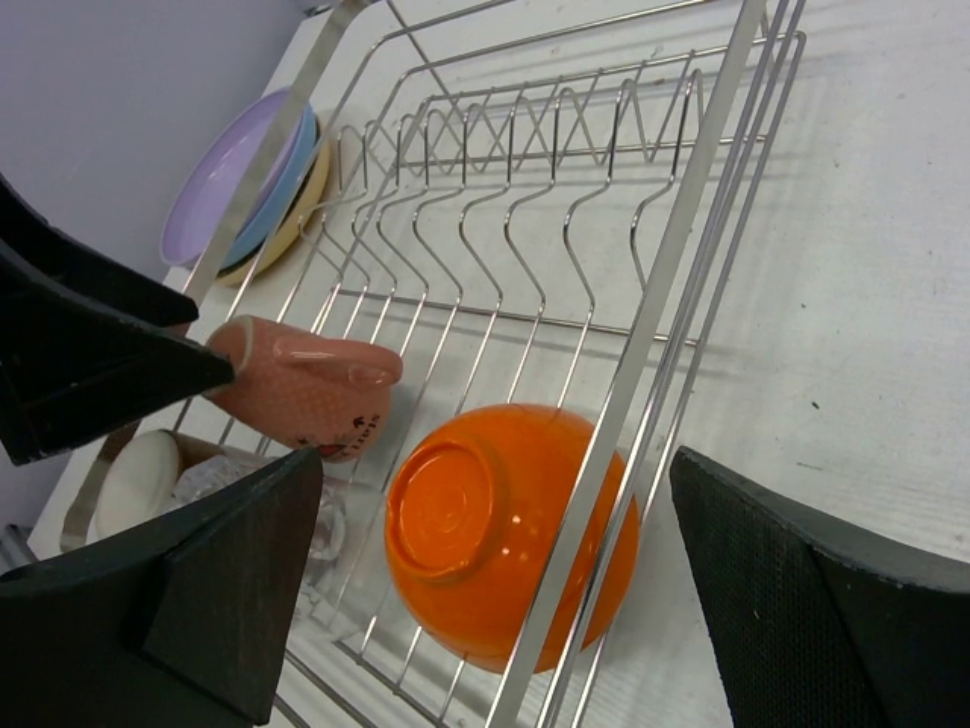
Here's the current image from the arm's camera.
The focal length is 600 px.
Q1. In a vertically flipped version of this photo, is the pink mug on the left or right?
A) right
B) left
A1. B

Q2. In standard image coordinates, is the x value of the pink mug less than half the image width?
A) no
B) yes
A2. B

